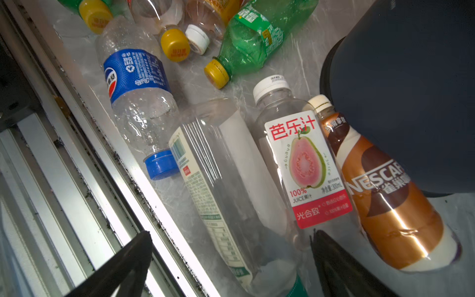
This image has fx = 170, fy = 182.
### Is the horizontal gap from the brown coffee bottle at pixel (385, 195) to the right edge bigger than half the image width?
no

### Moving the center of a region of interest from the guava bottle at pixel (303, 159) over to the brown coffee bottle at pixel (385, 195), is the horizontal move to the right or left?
right

